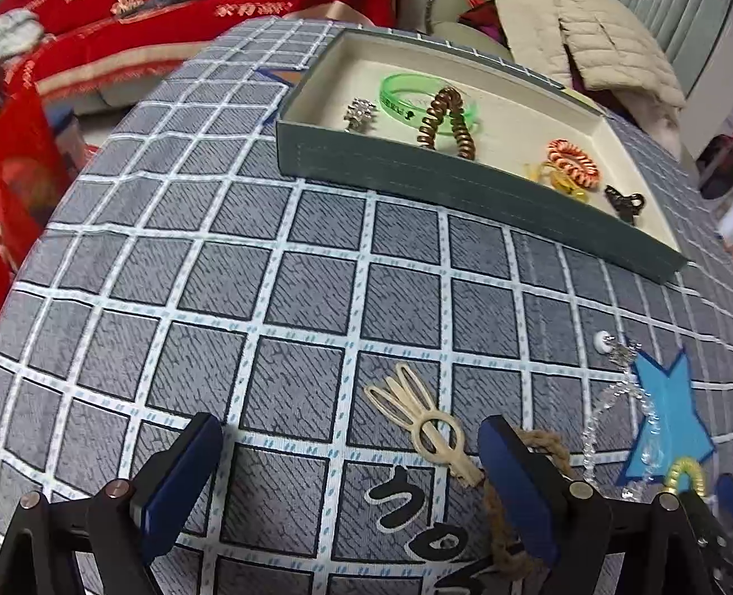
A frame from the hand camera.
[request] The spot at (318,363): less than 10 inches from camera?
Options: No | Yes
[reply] Yes
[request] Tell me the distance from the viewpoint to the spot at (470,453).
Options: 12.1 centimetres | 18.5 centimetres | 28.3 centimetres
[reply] 12.1 centimetres
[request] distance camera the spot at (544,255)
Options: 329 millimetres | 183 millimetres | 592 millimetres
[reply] 183 millimetres
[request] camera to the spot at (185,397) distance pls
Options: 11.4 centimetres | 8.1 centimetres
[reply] 11.4 centimetres
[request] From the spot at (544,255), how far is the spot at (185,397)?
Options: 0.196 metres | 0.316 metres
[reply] 0.196 metres
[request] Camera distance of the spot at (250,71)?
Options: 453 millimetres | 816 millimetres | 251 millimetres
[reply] 251 millimetres
